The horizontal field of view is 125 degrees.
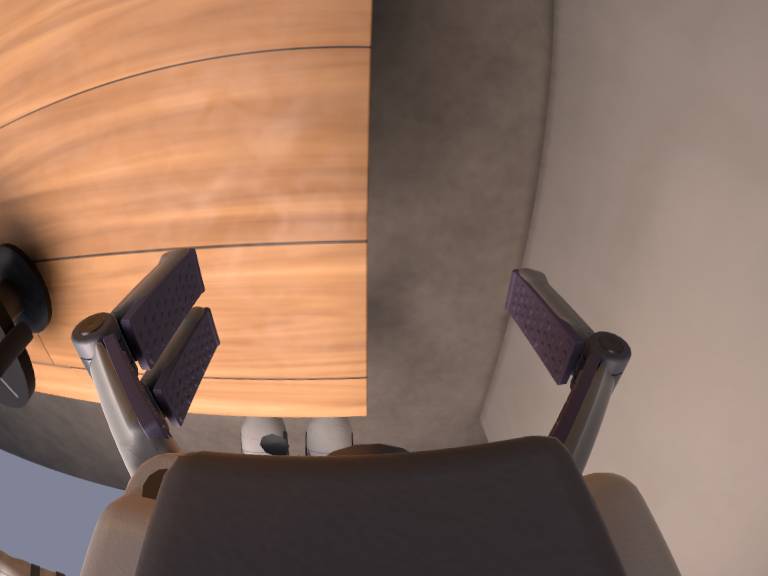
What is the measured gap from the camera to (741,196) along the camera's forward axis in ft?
1.12

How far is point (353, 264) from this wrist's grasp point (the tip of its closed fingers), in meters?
0.14

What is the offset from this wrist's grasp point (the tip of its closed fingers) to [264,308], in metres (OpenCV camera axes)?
(-0.090, 0.015, 0.148)

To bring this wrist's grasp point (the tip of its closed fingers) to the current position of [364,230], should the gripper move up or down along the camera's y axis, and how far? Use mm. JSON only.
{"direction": "up", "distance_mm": 44}

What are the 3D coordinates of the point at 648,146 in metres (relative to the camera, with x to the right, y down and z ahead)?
(0.556, -0.297, 0.549)

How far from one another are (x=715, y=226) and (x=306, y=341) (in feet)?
2.20

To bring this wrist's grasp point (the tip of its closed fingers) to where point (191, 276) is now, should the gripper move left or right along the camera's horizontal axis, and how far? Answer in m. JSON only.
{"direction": "left", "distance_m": 0.060}

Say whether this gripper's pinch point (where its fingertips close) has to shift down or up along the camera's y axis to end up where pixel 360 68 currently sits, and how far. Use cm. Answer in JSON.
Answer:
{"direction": "up", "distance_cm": 14.5}

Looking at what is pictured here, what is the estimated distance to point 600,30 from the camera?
0.59 metres

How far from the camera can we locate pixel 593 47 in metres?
0.64

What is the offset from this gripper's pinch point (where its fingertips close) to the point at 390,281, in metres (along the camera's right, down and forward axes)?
(0.032, -0.024, 1.046)

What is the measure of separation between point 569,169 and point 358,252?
2.828 feet

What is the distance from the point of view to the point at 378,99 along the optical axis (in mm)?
882

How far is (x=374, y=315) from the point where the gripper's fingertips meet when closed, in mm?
1113

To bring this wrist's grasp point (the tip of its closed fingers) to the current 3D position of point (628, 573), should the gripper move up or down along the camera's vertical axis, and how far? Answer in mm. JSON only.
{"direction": "down", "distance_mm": 32}

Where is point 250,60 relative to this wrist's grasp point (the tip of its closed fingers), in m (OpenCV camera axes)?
(-0.078, -0.151, 0.053)

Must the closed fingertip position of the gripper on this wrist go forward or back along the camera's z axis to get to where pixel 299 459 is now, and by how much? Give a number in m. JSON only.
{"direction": "back", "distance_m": 0.111}

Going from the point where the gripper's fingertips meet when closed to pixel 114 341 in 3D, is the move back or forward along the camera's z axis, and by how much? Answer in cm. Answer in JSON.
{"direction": "back", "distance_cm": 6.5}

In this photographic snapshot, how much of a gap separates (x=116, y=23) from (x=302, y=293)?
0.27 m

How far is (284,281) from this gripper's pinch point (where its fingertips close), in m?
0.15
